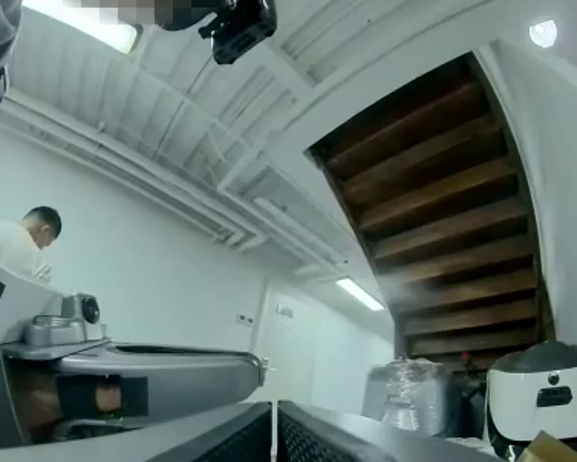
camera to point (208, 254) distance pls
about 2.27 metres
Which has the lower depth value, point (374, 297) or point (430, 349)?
point (430, 349)
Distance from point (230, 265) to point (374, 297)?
about 2.00 metres
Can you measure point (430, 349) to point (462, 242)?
about 1.03 metres
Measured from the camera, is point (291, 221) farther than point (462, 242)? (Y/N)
Y
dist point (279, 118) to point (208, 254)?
about 1.45 metres
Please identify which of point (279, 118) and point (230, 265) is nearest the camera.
point (279, 118)
